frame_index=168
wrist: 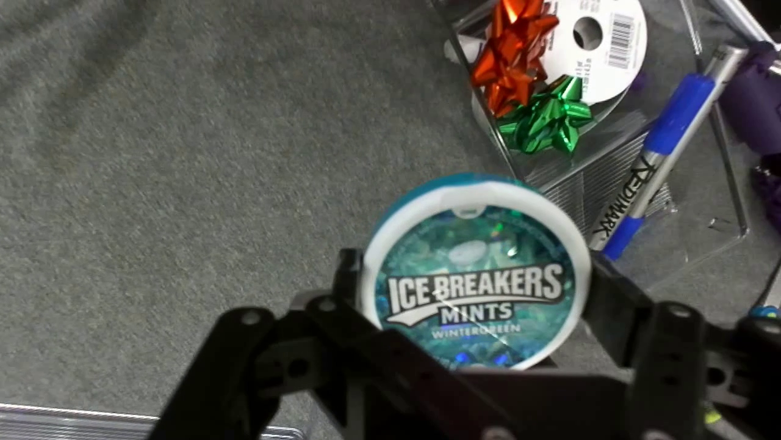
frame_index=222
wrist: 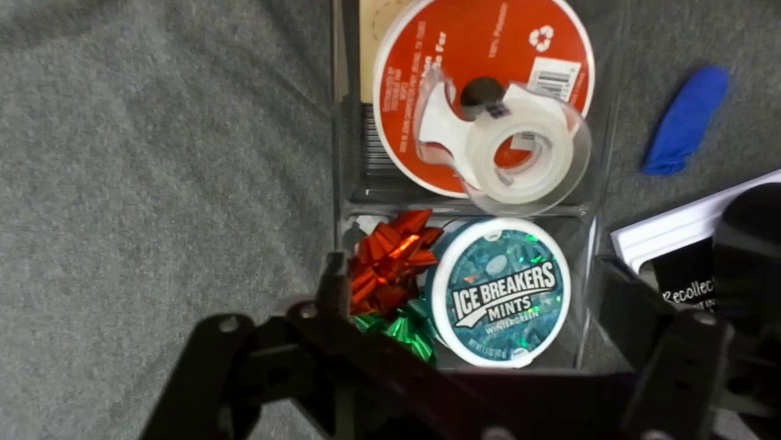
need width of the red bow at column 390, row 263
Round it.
0.03 m
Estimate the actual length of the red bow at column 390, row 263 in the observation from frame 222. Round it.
0.06 m
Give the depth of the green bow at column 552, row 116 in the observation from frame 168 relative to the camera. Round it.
0.26 m
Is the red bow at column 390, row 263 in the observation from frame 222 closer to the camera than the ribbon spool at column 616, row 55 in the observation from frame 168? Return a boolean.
true
